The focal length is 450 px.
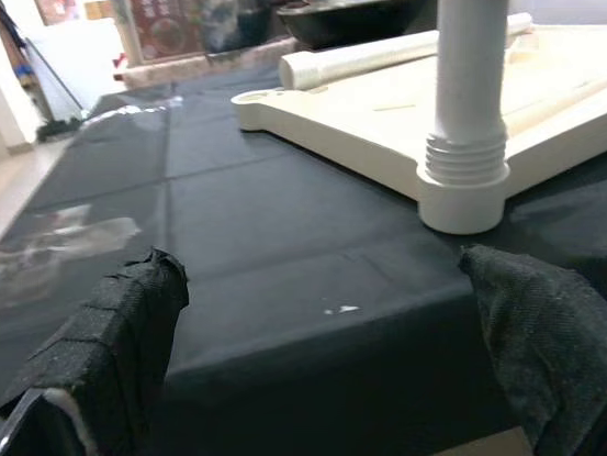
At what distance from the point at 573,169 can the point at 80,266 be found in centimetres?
35.7

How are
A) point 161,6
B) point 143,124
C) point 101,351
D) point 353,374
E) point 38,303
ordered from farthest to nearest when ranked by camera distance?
point 161,6
point 143,124
point 38,303
point 353,374
point 101,351

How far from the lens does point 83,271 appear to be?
297mm

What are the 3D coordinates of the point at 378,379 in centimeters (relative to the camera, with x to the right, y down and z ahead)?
(3.6, 7.2, 21.2)

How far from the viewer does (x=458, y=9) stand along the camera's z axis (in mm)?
222

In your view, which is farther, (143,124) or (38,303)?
(143,124)

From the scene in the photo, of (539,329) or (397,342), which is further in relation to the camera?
(397,342)

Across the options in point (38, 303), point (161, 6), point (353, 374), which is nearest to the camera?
point (353, 374)

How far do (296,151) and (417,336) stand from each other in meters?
0.28

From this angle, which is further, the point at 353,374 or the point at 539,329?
the point at 353,374

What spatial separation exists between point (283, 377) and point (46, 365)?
0.15 meters

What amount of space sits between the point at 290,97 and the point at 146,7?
2.925 feet

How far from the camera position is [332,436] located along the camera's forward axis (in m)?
0.22

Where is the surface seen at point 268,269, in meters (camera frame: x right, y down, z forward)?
(-0.022, 0.025, 0.270)

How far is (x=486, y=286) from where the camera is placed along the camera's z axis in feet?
0.31

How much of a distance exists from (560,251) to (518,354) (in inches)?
7.18

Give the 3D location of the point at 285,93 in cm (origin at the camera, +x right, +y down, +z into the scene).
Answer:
(-2.1, -15.7, 52.0)

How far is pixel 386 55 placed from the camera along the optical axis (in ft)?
1.75

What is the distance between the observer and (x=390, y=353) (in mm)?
210

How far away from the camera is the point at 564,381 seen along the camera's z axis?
2.76 inches

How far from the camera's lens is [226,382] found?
7.98 inches

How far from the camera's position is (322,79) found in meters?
0.52

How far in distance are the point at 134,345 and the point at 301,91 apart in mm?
479
